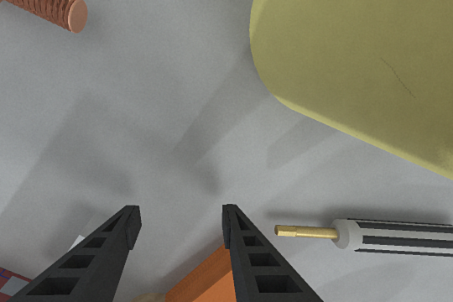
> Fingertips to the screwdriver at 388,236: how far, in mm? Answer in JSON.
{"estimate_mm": 107}
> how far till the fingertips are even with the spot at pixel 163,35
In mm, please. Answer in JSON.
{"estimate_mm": 14}
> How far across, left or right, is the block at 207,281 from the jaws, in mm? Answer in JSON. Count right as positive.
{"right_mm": 13}
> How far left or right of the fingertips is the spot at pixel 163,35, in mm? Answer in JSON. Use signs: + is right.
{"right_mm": -6}
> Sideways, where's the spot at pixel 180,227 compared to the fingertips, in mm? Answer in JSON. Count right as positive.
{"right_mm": -2}
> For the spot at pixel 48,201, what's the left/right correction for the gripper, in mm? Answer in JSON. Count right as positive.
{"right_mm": -73}
